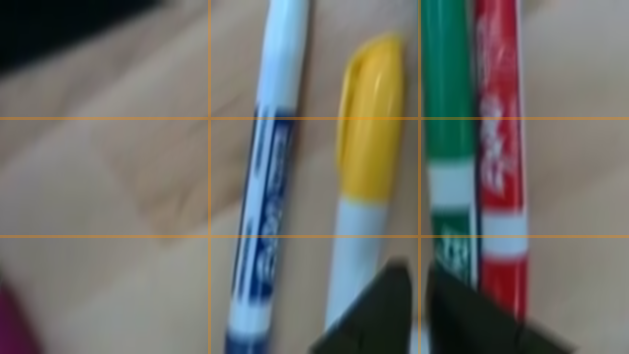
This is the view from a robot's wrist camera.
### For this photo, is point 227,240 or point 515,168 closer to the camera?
point 515,168

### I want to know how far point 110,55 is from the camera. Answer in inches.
5

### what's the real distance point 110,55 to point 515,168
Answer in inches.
4

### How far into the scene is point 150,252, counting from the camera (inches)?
5

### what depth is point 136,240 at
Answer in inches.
5

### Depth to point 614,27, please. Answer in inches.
4

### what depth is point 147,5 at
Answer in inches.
5

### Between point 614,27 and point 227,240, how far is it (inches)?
4

